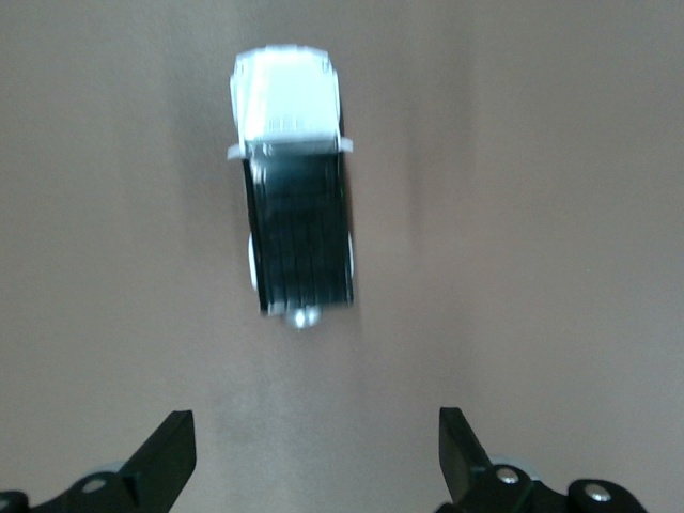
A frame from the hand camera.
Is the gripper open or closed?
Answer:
It is open
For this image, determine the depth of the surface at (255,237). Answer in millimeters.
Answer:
201
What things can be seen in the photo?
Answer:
A toy vehicle and two gripper fingers
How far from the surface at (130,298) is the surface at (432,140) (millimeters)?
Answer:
189
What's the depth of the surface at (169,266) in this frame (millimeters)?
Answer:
225
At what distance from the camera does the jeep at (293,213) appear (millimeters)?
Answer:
200
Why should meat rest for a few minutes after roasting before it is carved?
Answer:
Resting helps the meat hold on to its juices when it is cut.
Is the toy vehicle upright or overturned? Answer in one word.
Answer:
Upright
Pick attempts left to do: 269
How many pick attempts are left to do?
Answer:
There are 269 pick attempts left to do.
